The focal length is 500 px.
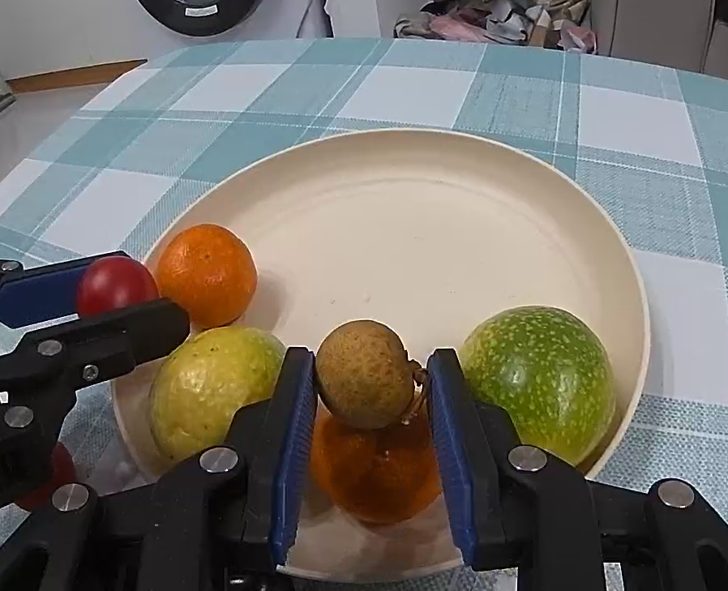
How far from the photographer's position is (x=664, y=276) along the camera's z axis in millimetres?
186

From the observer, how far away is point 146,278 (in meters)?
0.158

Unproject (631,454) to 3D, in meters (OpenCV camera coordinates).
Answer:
(0.089, 0.056, 0.145)

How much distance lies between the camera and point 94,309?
0.478 feet

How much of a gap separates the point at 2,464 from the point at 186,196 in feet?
0.707

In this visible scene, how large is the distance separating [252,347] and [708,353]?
167 mm

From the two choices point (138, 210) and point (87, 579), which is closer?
point (87, 579)

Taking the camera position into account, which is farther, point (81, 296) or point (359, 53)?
point (359, 53)

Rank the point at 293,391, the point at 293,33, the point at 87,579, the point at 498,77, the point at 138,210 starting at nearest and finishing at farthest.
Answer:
the point at 87,579, the point at 293,391, the point at 138,210, the point at 498,77, the point at 293,33

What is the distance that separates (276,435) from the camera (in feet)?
0.282

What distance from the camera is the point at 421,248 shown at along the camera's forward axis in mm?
211

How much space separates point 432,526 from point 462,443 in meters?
0.067

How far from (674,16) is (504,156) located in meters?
0.717

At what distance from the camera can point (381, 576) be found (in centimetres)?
11.1

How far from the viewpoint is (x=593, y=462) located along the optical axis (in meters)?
0.120

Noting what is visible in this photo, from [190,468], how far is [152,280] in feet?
0.336

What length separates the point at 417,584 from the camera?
13.3cm

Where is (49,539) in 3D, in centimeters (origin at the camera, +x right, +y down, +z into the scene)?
(-4.6, 3.7, 5.6)

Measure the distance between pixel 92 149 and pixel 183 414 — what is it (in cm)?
29.8

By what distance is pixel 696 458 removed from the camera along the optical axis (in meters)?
0.137

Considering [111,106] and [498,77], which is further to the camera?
[111,106]

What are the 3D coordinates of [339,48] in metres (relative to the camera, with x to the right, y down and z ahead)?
(-0.021, -0.202, 0.372)

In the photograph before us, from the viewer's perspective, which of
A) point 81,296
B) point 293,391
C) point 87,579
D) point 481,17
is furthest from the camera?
point 481,17
